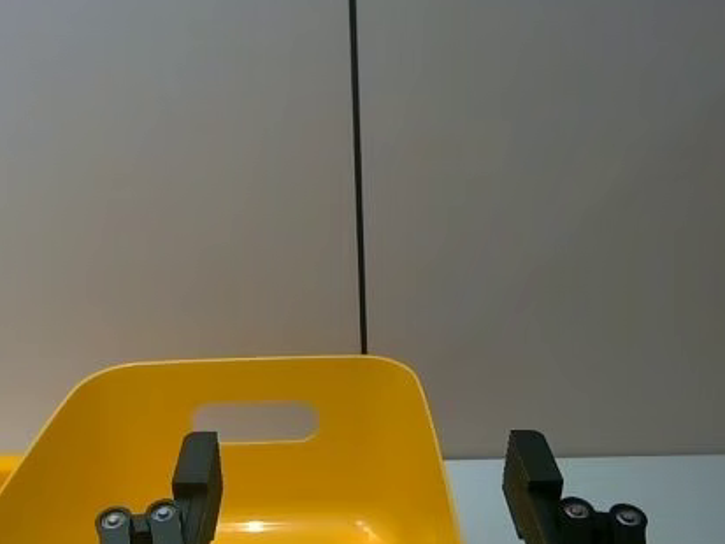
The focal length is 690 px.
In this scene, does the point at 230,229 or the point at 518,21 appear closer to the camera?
the point at 518,21

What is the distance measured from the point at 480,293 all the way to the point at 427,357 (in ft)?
0.191

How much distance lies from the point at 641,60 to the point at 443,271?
0.550 ft

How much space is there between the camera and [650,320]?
47.2 cm

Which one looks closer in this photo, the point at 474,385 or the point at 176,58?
the point at 176,58

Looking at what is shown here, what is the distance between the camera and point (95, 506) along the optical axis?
1.299 ft

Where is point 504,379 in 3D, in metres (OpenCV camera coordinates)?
(0.100, 0.076, 0.489)

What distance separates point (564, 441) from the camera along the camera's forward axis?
0.507m

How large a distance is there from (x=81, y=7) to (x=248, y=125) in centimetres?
11.5

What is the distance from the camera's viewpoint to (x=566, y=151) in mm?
429

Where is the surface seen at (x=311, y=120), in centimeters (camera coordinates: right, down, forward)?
(-3.1, -9.1, 42.1)

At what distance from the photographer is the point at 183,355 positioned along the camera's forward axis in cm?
48.0

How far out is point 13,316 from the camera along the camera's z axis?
46.8cm

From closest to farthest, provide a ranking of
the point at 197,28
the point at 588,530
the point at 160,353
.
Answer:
the point at 588,530 < the point at 197,28 < the point at 160,353

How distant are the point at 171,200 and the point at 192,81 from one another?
76 millimetres

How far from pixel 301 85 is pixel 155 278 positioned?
160 millimetres

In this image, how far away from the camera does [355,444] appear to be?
42.9cm

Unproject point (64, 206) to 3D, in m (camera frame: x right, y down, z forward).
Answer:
(-0.193, -0.043, 0.439)

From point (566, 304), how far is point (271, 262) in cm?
19.8

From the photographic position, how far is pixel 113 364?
0.482 m

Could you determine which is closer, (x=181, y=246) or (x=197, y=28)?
(x=197, y=28)

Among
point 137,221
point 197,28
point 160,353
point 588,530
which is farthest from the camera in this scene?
point 160,353

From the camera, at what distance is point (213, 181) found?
435 mm
